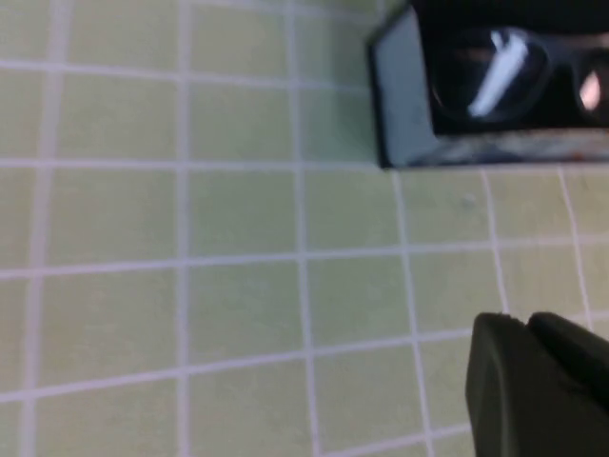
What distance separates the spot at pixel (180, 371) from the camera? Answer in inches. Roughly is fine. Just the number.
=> 9
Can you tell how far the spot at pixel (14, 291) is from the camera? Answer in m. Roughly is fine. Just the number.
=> 0.20
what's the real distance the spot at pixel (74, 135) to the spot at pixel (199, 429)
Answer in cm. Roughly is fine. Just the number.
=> 12
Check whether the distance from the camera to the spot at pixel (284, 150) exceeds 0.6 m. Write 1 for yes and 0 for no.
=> 0
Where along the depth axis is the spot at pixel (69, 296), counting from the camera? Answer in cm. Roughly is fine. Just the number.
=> 21
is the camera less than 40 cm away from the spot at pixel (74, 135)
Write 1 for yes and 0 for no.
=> 1
